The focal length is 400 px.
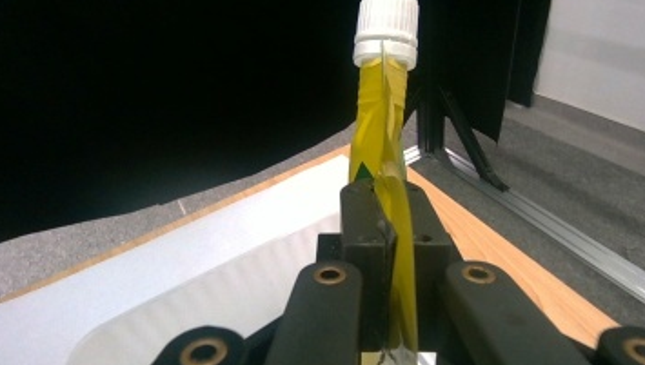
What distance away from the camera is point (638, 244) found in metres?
1.10

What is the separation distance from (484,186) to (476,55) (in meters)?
0.46

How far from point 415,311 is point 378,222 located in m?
0.02

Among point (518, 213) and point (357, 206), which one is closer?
point (357, 206)

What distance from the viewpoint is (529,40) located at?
5.132 ft

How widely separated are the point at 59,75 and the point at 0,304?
496 mm

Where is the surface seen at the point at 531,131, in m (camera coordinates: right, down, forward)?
(0.873, -0.213, 1.600)

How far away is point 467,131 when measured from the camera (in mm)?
1396

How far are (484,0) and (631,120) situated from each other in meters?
0.76

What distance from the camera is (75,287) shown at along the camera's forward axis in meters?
0.45

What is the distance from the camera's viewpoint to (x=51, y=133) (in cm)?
82.7

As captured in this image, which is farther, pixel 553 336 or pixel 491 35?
pixel 491 35

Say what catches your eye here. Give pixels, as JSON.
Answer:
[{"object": "pouch", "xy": [384, 169]}]

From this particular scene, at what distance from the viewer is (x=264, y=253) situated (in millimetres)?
317

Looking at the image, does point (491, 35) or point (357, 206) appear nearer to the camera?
point (357, 206)

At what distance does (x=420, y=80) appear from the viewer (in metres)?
1.44

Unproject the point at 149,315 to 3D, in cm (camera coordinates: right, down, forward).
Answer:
(-12.7, 9.8, 29.6)

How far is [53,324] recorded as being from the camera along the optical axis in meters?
0.41
